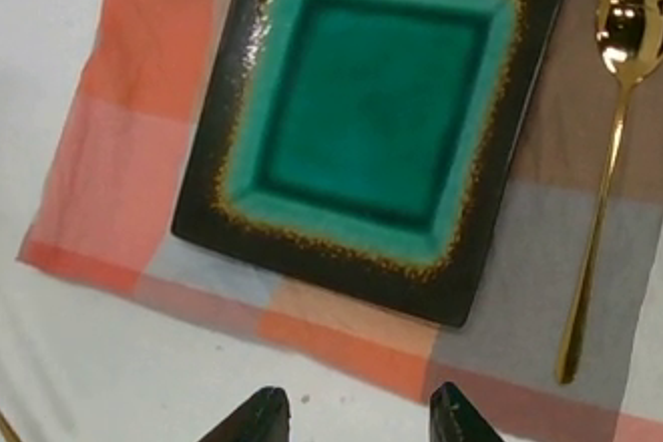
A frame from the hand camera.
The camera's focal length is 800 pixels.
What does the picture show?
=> A green square plate with a dark rim and a shiny gold spoon lie on a checked cloth over a white surface, with two dark gripper fingers at the bottom edge.
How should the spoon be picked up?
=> Grip it across its thin handle and lift it gently, since the polished metal may be slippery.
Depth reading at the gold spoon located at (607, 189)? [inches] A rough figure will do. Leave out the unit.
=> 15
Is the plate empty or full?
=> The plate is empty in the part that can be seen.
